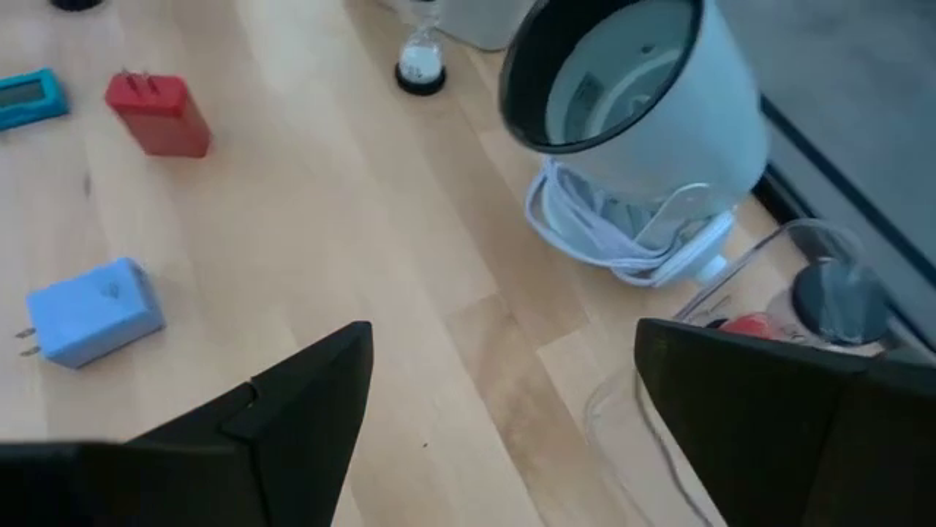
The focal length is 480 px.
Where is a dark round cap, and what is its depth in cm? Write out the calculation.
Pixel: (837, 293)
Endpoints: (791, 303), (885, 303)
Size in the image = 885 − 791 = 94 px
Actual size ≈ 4.7 cm
Distance = focal length × actual size ÷ size in the image = 480 × 4.7 ÷ 94 = 24.0 cm
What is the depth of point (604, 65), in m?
0.30
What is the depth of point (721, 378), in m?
0.08
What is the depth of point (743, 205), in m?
0.40
